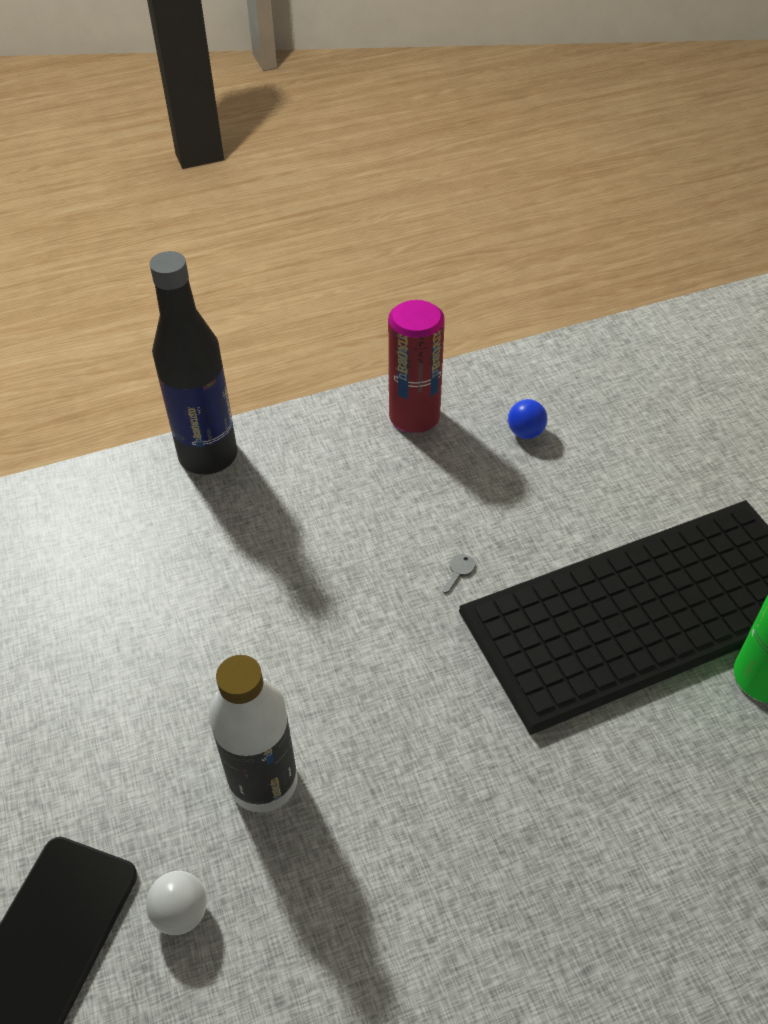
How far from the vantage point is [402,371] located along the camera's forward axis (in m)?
0.964

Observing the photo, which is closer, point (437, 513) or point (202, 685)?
point (202, 685)

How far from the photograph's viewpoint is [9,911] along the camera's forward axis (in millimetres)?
717

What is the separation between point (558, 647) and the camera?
84.3 cm

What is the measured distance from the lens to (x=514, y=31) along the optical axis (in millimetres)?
3506

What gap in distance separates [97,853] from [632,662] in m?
0.446

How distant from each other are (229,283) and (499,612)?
6.619ft

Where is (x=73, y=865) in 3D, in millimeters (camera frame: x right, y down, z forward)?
(-228, 259, 738)

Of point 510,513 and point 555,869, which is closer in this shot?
point 555,869

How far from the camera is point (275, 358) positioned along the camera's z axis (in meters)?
2.497

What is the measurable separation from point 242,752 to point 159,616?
23.0 centimetres

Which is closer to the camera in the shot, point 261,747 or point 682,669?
point 261,747

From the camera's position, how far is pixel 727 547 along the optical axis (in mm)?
909

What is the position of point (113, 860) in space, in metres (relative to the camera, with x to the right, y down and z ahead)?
(-0.199, 0.256, 0.740)

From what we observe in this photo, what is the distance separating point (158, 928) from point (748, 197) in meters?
2.812

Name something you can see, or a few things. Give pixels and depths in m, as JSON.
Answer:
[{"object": "bottle", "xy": [252, 736], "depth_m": 0.683}, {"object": "keyboard", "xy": [625, 616], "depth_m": 0.862}]

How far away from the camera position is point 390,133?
3171mm

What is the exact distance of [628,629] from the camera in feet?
2.801
